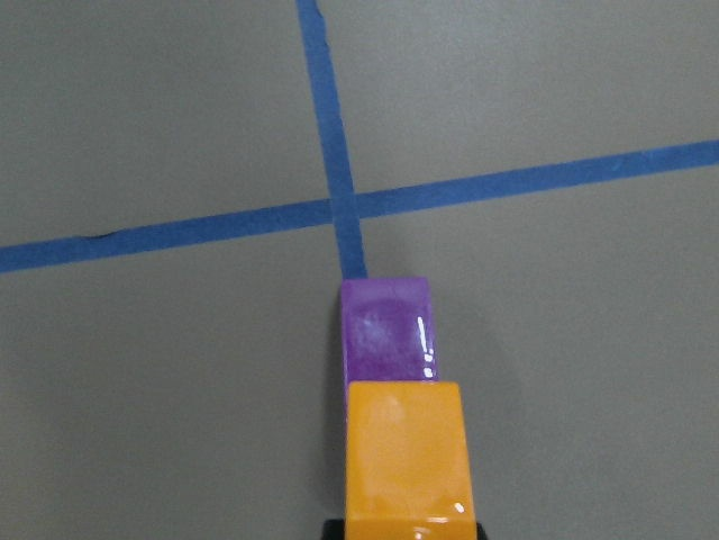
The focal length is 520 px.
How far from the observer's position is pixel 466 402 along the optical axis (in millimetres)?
201

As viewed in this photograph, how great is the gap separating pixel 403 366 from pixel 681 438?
0.389 ft

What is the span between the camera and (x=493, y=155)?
0.676 ft

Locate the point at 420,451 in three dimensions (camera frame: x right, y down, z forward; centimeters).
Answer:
(1.6, 5.0, 14.1)

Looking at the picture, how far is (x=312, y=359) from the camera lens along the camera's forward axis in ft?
0.660

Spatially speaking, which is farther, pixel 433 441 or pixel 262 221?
pixel 262 221

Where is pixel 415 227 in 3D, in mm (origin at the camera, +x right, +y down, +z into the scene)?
(21, -16, 204)

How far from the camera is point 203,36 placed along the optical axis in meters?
0.206

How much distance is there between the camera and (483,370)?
202mm

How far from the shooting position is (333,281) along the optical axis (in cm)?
20.3

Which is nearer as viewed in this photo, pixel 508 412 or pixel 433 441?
pixel 433 441

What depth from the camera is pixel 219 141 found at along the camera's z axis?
0.671 ft

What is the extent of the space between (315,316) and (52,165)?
0.119 meters

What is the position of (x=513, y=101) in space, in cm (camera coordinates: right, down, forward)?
(6.1, -6.6, 20.7)

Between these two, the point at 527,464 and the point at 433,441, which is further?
the point at 527,464

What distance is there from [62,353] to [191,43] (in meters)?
0.131

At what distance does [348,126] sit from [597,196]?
0.102 metres

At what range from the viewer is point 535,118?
20.7 centimetres

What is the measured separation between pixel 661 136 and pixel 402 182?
10.5 centimetres

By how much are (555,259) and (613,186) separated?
0.038 meters

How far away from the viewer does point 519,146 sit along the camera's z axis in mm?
206
